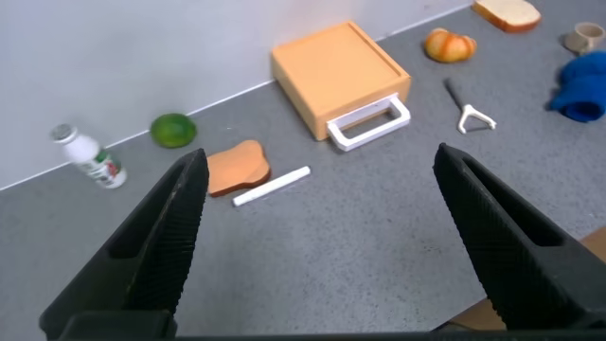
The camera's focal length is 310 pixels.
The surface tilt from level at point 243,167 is 1°.
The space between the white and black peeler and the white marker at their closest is 28.9 cm.
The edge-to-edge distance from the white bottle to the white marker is 21.7 cm.
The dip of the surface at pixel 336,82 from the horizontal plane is 1°.
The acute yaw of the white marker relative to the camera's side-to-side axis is 26°.
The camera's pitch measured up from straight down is 32°.
